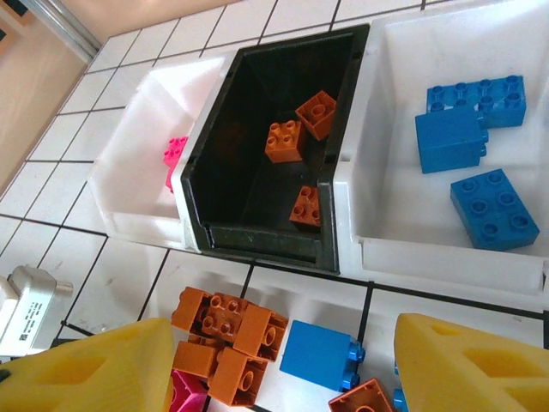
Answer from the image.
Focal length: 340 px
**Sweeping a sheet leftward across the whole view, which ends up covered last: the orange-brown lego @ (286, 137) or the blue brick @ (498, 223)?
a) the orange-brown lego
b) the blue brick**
a) the orange-brown lego

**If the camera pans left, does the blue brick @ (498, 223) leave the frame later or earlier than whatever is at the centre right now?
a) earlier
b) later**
a) earlier

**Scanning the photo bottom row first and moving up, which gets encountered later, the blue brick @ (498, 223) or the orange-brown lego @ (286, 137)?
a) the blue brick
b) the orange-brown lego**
b) the orange-brown lego

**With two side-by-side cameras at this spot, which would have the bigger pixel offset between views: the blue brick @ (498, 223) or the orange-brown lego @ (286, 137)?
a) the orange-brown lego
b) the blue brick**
b) the blue brick

